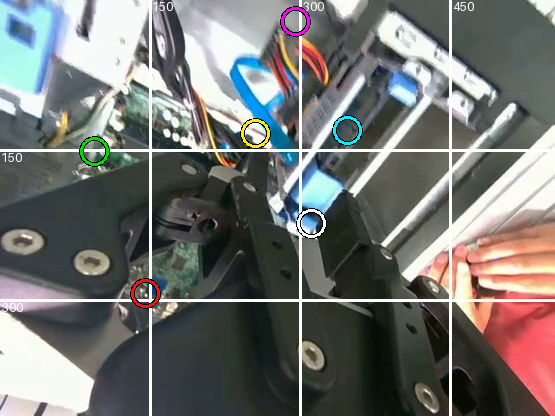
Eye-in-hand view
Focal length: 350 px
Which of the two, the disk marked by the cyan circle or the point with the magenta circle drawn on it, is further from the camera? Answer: the point with the magenta circle drawn on it
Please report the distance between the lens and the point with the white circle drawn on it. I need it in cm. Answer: approx. 23.7 centimetres
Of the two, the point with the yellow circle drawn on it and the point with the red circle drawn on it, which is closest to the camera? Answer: the point with the yellow circle drawn on it
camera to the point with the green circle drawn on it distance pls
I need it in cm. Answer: approx. 35.9 centimetres
